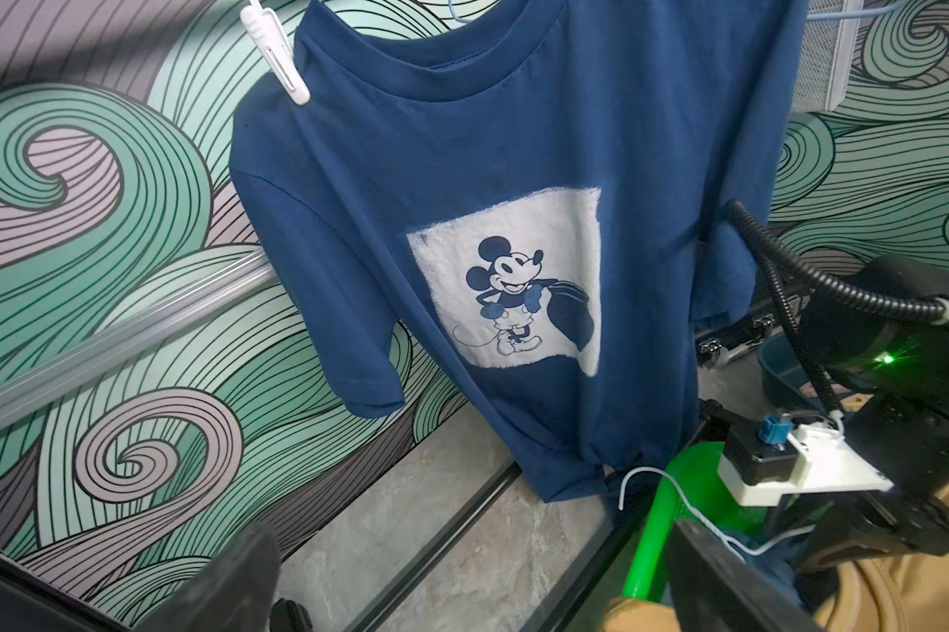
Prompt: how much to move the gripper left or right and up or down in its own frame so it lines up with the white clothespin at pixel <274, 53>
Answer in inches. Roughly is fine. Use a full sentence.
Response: The in-plane displacement from the gripper axis to the white clothespin at pixel <274, 53> amounts to 5 in to the left and 5 in up.

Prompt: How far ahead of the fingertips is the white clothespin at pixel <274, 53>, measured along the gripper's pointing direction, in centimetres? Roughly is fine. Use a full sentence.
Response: The remaining forward travel before the fingers are even with the white clothespin at pixel <274, 53> is 26 cm.

